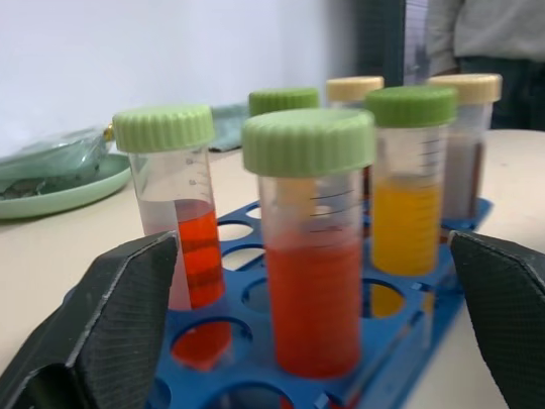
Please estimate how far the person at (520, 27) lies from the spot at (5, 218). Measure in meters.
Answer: Best guess: 0.927 metres.
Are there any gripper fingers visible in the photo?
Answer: Yes, there are.
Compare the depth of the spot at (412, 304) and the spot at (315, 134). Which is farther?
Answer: My answer is the spot at (412, 304).
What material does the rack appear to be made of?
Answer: The rack appears to be made of plastic.
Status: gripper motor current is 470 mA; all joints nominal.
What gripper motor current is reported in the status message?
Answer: 470 mA
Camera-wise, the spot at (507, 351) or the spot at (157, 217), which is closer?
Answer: The spot at (507, 351) is closer.
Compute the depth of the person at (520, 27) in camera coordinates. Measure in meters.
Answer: 0.779 metres.
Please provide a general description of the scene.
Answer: Several clear tubes with green or tan caps stand in a blue rack on a pale table, and some contain red, orange or yellow contents. Two dark gripper fingers extend in from the lower left and right edges. A pale green dish sits on the left, and part of a person is visible in the background at the upper right.
